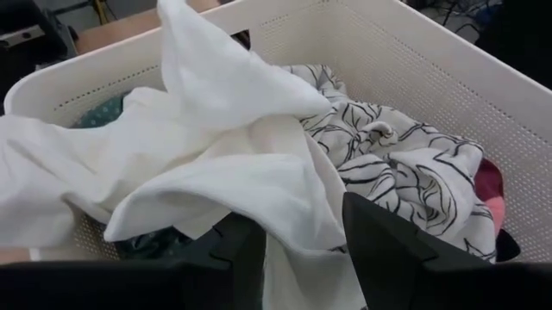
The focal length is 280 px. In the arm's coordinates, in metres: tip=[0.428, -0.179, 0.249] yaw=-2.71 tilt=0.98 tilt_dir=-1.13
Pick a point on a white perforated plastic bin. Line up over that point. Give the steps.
White perforated plastic bin: pixel (409, 68)
Where the gripper would land: (307, 203)
Gap right in the picture ~ 0.104 m
Gap up in the picture ~ 0.159 m
Picture right, in the arm's axes = (cos(yaw), sin(yaw)) = (cos(-2.71), sin(-2.71)) = (-0.908, -0.418)
Picture up, in the arm's axes = (-sin(yaw), cos(yaw)) = (0.418, -0.908)
Move = gap right * picture right + gap up * picture up = 0.104 * (-0.908, -0.418) + 0.159 * (0.418, -0.908) = (-0.028, -0.188) m
Target = tip + move = (0.428, -0.179) + (-0.028, -0.188) = (0.400, -0.367) m
Distance to move = sqrt((-0.028)**2 + (-0.188)**2) = 0.190 m
Lined up to begin with (within 0.02 m)? 0.190 >= 0.02, so no
